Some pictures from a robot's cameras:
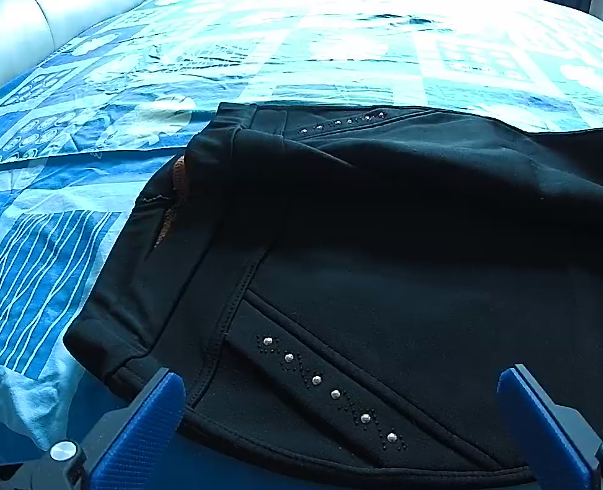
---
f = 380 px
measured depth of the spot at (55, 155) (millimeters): 405
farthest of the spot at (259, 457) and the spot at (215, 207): spot at (215, 207)
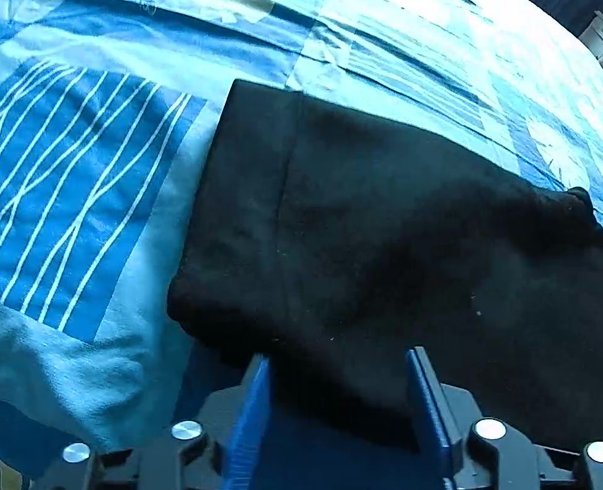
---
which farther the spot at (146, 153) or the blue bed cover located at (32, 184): spot at (146, 153)
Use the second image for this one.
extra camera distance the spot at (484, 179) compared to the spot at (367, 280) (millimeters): 55
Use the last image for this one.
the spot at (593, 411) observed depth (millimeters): 181
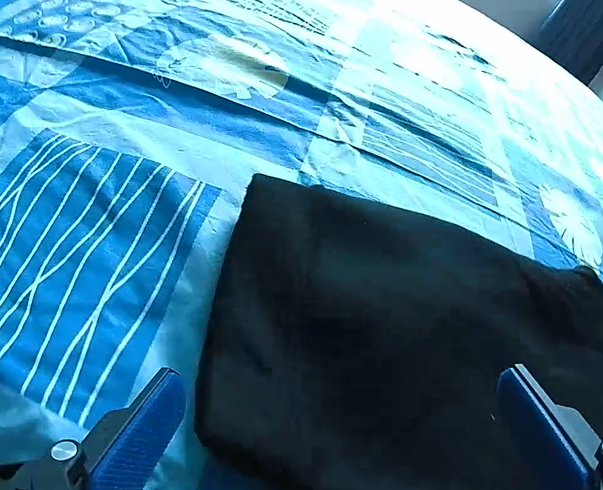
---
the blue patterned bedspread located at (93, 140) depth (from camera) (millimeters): 227
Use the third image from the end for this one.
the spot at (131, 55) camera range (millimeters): 665
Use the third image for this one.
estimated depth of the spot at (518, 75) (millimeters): 734
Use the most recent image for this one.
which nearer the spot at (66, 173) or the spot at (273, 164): spot at (66, 173)
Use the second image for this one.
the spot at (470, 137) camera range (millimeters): 306
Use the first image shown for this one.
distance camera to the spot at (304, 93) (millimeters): 430
